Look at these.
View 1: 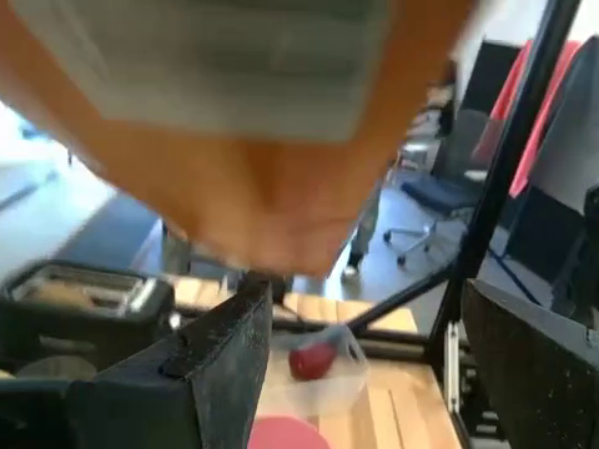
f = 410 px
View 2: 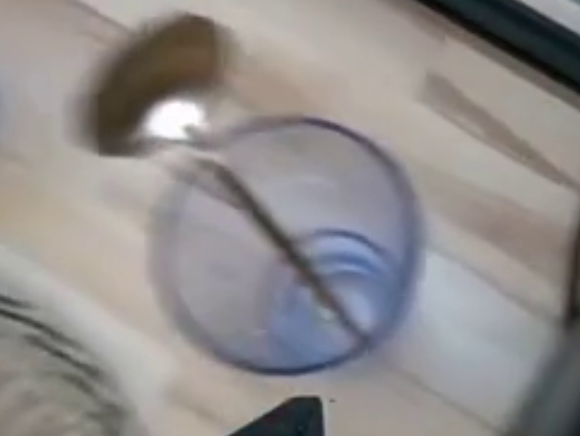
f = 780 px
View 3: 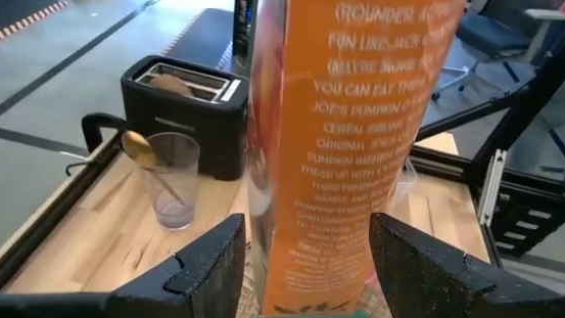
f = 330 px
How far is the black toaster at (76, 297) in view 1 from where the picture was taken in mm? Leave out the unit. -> 583
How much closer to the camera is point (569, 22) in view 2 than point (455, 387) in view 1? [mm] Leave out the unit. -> 323
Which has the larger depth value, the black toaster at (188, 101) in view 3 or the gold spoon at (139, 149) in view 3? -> black toaster
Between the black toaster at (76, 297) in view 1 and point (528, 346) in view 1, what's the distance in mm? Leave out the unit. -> 626
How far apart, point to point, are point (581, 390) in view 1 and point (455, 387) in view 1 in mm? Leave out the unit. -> 763
